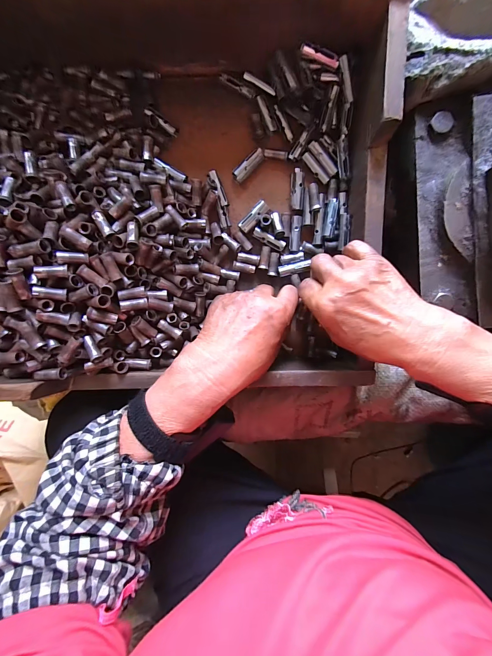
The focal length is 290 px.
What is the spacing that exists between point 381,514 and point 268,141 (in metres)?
0.442

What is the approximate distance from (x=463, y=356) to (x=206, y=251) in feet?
0.811

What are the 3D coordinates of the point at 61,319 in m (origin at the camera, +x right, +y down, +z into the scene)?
(-0.160, -0.007, 0.256)

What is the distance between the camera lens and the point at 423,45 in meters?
0.254

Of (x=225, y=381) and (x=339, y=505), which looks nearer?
(x=225, y=381)

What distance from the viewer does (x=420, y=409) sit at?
12.92 inches

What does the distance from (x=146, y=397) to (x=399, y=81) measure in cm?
33.4

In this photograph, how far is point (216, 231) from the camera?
0.310 meters

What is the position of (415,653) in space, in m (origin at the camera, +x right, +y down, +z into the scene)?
(0.106, 0.204, 0.185)

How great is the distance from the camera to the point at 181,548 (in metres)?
0.391

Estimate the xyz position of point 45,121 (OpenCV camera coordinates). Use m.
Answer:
(-0.199, -0.205, 0.292)

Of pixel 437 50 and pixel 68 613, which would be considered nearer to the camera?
pixel 68 613

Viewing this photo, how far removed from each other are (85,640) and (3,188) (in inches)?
13.95

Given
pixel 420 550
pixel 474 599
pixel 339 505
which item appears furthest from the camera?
pixel 339 505

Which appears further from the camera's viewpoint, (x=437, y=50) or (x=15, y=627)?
(x=437, y=50)

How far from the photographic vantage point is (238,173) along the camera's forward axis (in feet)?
1.003

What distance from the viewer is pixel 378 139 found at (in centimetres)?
25.2

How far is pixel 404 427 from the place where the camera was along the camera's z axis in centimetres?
73.8

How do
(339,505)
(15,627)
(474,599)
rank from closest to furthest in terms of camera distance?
(15,627)
(474,599)
(339,505)

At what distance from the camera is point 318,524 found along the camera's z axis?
314mm

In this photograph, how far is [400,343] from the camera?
23.2 cm

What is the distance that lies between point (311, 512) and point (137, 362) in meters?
0.261

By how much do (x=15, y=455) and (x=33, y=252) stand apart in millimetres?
430
